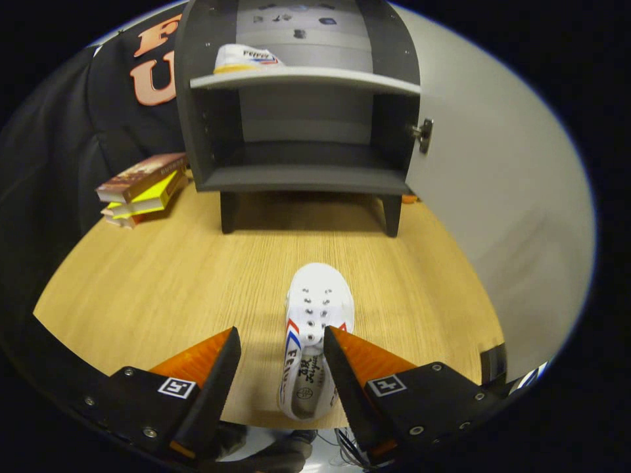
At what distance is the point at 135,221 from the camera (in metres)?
0.370

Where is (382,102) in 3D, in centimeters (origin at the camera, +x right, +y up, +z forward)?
(16.4, 34.3, 37.6)

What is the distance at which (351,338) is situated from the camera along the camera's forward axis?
12.6 cm

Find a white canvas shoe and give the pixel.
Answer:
(317, 295)

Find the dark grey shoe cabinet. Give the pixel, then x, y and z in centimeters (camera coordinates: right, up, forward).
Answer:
(310, 177), at (-0.5, 10.0, 31.0)

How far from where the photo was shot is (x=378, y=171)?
0.351 metres

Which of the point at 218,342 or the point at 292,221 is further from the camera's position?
the point at 292,221

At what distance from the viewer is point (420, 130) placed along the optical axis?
9.77 inches

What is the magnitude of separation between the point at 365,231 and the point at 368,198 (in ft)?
0.433

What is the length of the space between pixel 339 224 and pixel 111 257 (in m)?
0.480

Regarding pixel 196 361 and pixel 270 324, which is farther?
pixel 270 324

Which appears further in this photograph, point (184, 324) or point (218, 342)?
point (184, 324)

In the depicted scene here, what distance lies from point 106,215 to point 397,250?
69.0 centimetres

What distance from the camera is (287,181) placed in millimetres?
295

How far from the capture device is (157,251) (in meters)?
0.321

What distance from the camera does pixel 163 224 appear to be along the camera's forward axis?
1.247 ft

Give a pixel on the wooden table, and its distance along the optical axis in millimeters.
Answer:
[153,282], 268 millimeters

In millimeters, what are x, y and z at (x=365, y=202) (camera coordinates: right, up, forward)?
(111, 86, 465)

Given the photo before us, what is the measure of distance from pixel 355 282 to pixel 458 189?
0.200 m

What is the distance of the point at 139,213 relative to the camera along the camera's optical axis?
0.379 m
